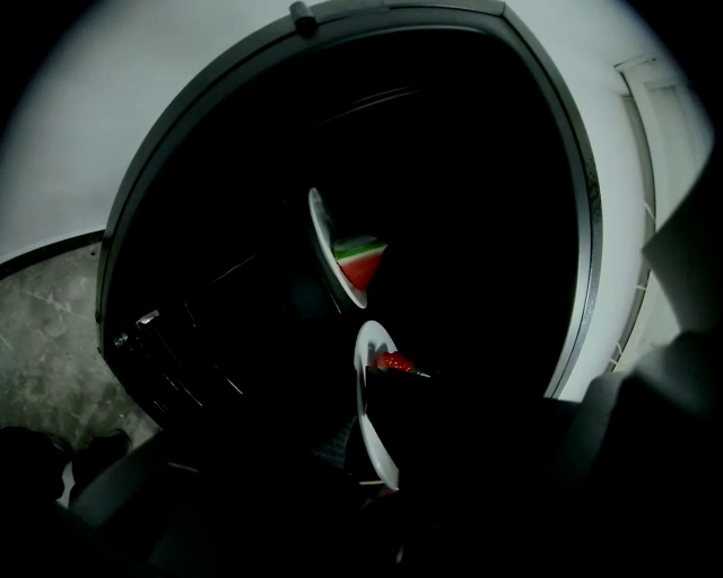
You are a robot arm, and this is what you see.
1. Give the depth of the watermelon wedge at x=362, y=264 relative to the camera. Answer in a sentence.
In this image, the depth of the watermelon wedge at x=362, y=264 is roughly 176 mm.
2. Quick one: depth of the spot at pixel x=349, y=259? Answer in a sentence.
The range from the camera to the spot at pixel x=349, y=259 is 168 mm.
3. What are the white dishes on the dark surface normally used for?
They are normally used for holding or serving food.
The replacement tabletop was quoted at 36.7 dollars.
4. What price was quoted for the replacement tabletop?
36.7 dollars
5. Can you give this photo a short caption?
Fruit on a dark tabletop
6. What's the distance between the spot at pixel x=367, y=241 and the watermelon wedge at x=362, y=264? Answer in a sentence.
The real-world distance between the spot at pixel x=367, y=241 and the watermelon wedge at x=362, y=264 is approximately 26 mm.
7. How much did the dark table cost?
The photo can't show that.
